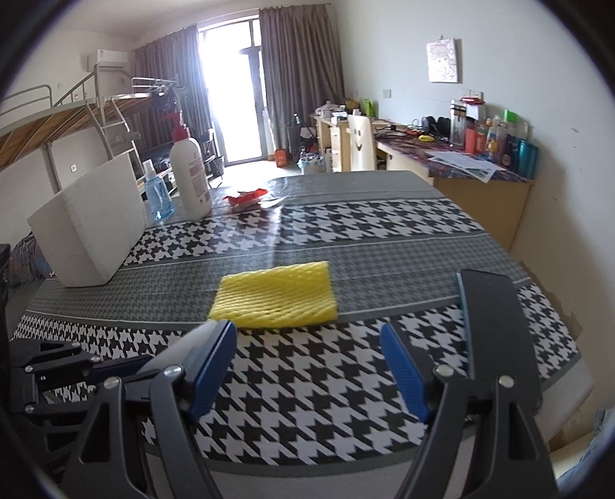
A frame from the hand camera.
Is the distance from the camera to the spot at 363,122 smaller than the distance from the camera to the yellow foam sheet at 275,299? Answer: no
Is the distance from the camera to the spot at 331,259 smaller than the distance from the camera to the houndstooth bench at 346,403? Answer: no
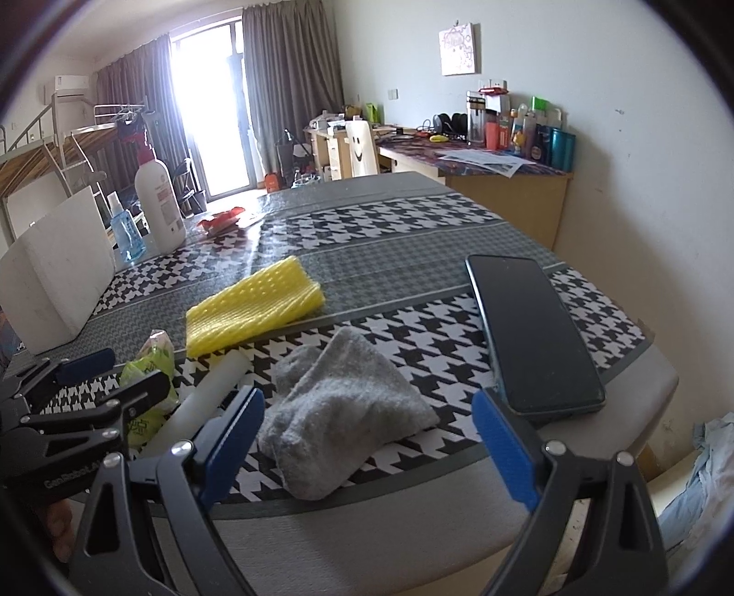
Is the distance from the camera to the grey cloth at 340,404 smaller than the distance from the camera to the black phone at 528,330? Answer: yes
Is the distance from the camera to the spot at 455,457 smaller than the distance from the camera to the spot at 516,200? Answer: yes
